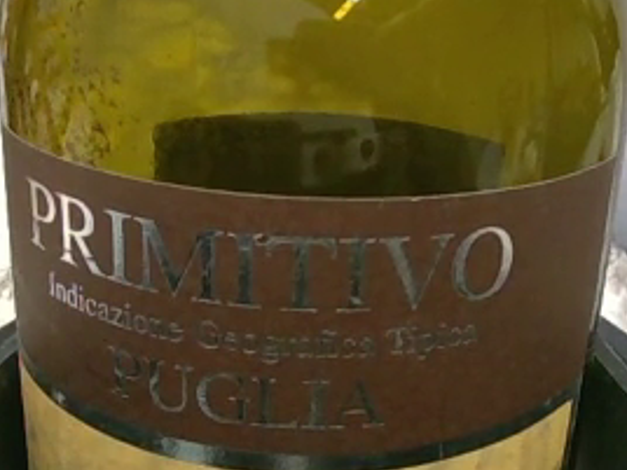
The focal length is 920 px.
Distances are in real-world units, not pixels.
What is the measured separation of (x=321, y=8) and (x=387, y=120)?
1.1 centimetres

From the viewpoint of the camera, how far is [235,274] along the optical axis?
84 millimetres

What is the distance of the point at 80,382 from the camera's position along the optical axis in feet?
0.314

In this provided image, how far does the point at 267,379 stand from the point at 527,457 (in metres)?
0.033

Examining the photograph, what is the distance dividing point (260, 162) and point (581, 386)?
6.3cm

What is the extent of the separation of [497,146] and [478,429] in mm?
30

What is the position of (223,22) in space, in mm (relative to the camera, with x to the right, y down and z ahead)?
(-8, -19, 80)

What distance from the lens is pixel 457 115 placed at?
0.271 feet

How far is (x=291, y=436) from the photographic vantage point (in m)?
0.089

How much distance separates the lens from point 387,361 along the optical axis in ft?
0.286

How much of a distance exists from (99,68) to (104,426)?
0.119ft

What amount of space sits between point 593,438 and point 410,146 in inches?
2.21

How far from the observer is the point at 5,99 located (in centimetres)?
9.9

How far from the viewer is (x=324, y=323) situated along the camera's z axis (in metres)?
0.085

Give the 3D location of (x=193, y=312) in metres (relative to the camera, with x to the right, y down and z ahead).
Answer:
(-0.011, 0.007, 0.086)

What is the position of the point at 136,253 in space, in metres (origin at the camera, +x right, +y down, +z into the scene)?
(-0.016, 0.002, 0.087)

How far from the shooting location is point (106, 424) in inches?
3.73

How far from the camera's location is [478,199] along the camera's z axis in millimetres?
85
